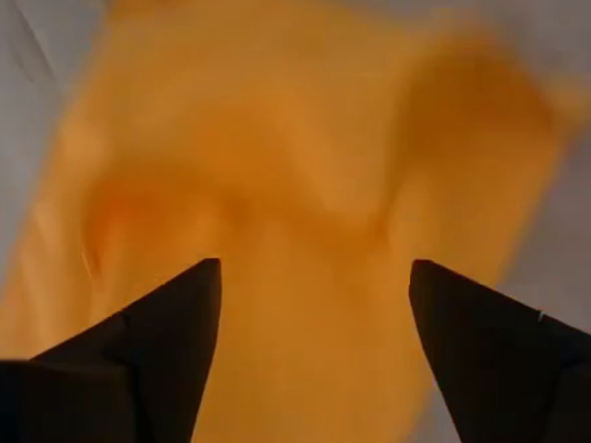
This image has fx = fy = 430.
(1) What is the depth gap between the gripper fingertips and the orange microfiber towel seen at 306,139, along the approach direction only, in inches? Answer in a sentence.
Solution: To be level with the orange microfiber towel seen at 306,139, the gripper must still advance 3.1 inches.
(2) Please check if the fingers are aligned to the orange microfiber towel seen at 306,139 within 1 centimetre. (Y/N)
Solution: N
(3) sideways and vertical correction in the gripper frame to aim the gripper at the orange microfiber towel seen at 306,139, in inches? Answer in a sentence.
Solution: The sideways and vertical offset from the gripper's axis to the orange microfiber towel seen at 306,139 is 0.1 inches left and 0.9 inches up.
